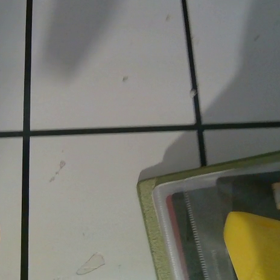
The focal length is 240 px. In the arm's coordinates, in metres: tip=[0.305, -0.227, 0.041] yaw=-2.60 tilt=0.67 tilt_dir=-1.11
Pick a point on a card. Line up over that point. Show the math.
Card: pixel (203, 223)
Spot straight below the gripper: (106, 213)
Gap right in the image ≈ 0.049 m
Gap up in the image ≈ -0.004 m
Image right, in the arm's axes = (cos(yaw), sin(yaw)) = (cos(-2.60), sin(-2.60)) = (-0.857, -0.516)
Image up, in the arm's axes = (-sin(yaw), cos(yaw)) = (0.516, -0.857)
Move = gap right × image right + gap up × image up = 0.049 × (-0.857, -0.516) + (-0.004) × (0.516, -0.857) = (-0.044, -0.022) m
Goal = tip + move = (0.305, -0.227) + (-0.044, -0.022) = (0.261, -0.249) m
Length of the move = √((-0.044)² + (-0.022)²) = 0.049 m
Lined up before moving (within 0.02 m)? 0.049 ≥ 0.02, so no
